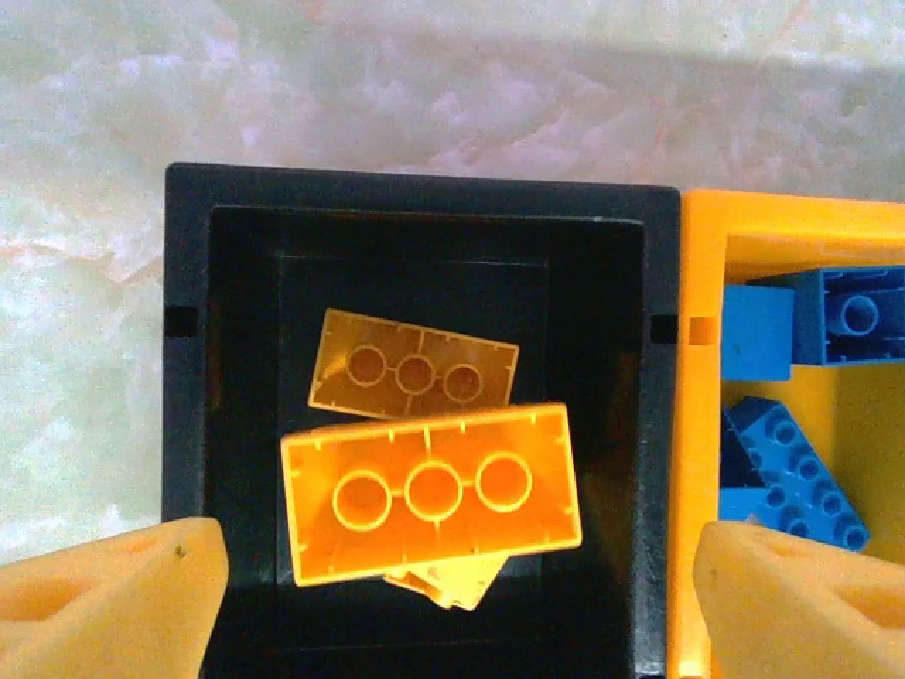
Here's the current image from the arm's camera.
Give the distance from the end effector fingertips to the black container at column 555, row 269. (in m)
0.13m
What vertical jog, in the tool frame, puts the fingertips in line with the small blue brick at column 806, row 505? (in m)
Down: 0.08m
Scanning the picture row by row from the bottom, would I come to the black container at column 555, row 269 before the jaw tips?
No
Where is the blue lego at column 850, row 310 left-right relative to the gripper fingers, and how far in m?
Right: 0.13m
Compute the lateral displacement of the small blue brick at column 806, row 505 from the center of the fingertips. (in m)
Right: 0.13m
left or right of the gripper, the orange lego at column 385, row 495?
Left
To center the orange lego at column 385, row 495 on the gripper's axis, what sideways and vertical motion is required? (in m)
Left: 0.02m / down: 0.02m
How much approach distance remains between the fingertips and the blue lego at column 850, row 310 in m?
0.10m
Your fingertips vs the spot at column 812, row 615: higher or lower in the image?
Higher
